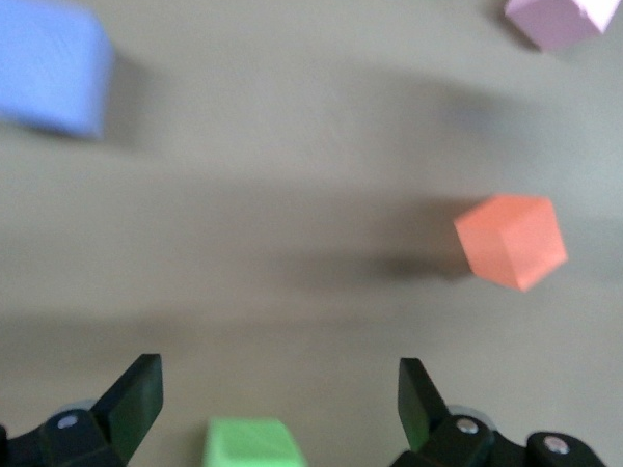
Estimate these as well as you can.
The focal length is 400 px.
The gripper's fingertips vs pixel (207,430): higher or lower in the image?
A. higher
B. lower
A
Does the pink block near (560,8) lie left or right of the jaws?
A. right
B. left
A
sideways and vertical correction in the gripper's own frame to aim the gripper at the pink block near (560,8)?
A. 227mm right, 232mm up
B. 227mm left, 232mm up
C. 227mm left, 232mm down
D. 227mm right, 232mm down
A
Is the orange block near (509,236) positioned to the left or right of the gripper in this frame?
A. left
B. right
B
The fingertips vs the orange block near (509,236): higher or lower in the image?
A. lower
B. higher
A
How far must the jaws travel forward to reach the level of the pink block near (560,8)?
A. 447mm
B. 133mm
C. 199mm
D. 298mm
C
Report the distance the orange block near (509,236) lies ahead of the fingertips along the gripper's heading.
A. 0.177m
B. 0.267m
A
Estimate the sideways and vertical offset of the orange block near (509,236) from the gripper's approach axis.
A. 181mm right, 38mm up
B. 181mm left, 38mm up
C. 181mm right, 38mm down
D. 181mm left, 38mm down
A
